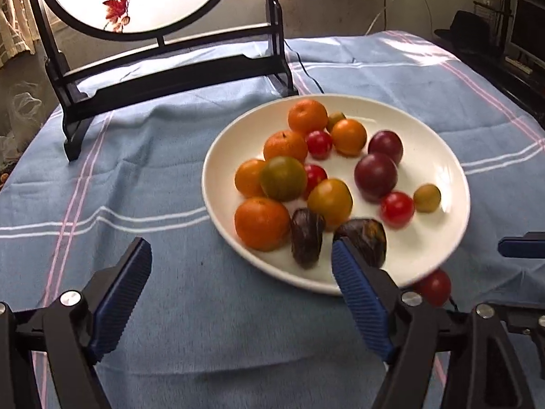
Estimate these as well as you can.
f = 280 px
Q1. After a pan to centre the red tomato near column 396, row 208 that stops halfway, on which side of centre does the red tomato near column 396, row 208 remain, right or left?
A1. right

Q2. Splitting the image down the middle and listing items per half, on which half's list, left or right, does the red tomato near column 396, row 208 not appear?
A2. left

